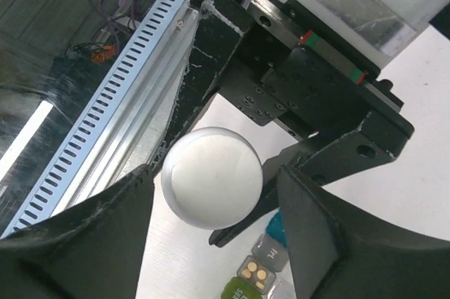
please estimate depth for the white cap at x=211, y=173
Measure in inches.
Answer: Approximately 5.5in
